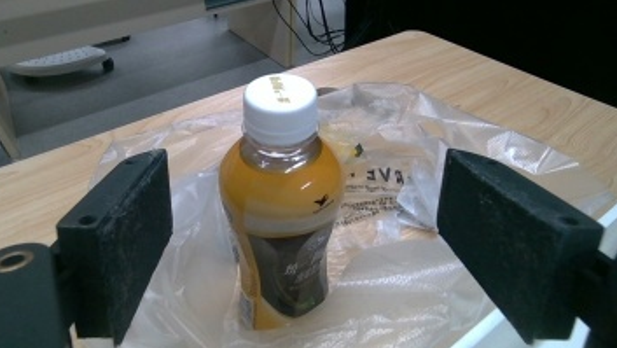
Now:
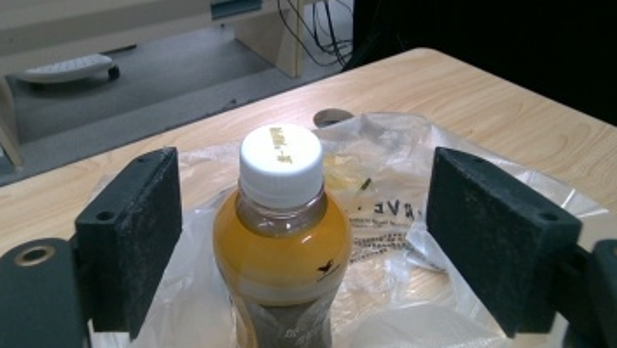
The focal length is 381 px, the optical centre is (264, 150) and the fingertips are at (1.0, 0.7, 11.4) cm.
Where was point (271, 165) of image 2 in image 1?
[272, 105]
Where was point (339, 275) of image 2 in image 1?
[333, 211]
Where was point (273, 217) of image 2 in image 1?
[274, 156]
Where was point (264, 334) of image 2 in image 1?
[266, 268]
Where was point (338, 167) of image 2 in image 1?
[332, 132]
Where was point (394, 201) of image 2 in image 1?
[385, 169]
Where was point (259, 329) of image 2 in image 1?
[262, 264]
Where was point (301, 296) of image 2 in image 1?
[300, 228]
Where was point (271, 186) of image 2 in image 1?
[273, 123]
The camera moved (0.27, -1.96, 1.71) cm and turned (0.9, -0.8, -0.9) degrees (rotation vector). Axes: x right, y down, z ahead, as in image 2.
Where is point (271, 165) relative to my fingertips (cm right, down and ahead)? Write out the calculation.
Same point in image 1: (272, 105)
Lens distortion: small
Without the rotation = (272, 105) rotated by (-0.9, 0.8, 0.9) degrees = (278, 111)
Disparity in y = 111 - 165 = -54 px
Pixels from centre = 111 - 150 = -39 px
Depth = (focal length * move down - pixels from centre * move ahead) / disparity = (381 * (-1.96) - (-39) * 1.71) / (-54) = (-746.76 - (-66.69)) / (-54) = -680.07 / (-54) = 12.6 cm
Right of the camera = (x - centre x) * depth / focal length = (271 - 264) * 12.6 / 381 = 0.2 cm
Down from the camera = (y - centre y) * depth / focal length = (165 - 150) * 12.6 / 381 = 0.5 cm
Offset = (right, down, depth) - fingertips = (0.2, 0.5, 12.6) - (1.0, 0.7, 11.4) = (-0.8, -0.2, 1.2) cm
Is that point where the fingertips would close? maybe
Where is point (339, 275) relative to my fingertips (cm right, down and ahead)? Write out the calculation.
Same point in image 1: (333, 211)
Lens distortion: small
Without the rotation = (333, 211) rotated by (-0.9, 0.8, 0.9) degrees = (338, 218)
Disparity in y = 218 - 275 = -57 px
Pixels from centre = 218 - 150 = 68 px
Depth = (focal length * move down - pixels from centre * move ahead) / disparity = (381 * (-1.96) - 68 * 1.71) / (-57) = (-746.76 - 116.28) / (-57) = -863.04 / (-57) = 15.1 cm
Right of the camera = (x - centre x) * depth / focal length = (339 - 264) * 15.1 / 381 = 3.0 cm
Down from the camera = (y - centre y) * depth / focal length = (275 - 150) * 15.1 / 381 = 5.0 cm
Offset = (right, down, depth) - fingertips = (3.0, 5.0, 15.1) - (1.0, 0.7, 11.4) = (2.0, 4.3, 3.7) cm
Is that point where the fingertips would close? no
